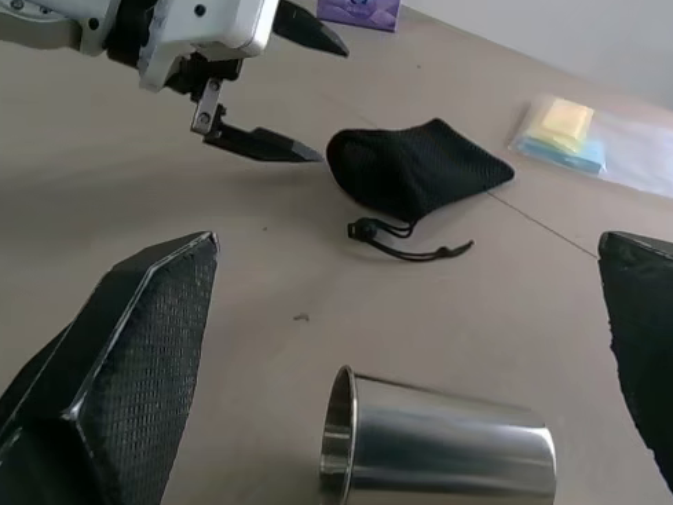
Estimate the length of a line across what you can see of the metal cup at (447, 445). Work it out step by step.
True size ≈ 9.1 cm
Opposite edges: (321, 445), (553, 445)
Size in pixels = 553 − 321 = 232 px
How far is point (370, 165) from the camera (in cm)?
38.8
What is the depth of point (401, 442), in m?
0.187
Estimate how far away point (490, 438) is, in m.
0.199
